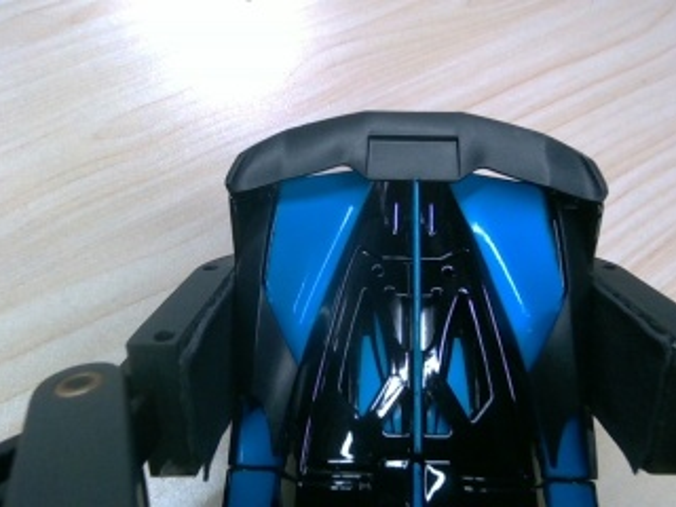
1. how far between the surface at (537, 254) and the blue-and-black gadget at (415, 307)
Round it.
It's about 1 in.
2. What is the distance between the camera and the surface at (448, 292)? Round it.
3 in, roughly.
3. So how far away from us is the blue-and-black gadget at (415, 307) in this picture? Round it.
3 in or so.
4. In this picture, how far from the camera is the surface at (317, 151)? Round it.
The surface at (317, 151) sits about 3 in away.
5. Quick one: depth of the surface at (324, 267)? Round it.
3 in or so.
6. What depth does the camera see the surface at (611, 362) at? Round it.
3 in, roughly.
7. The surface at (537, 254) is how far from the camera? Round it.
Close to 3 in.
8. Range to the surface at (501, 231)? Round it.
3 in from the camera.
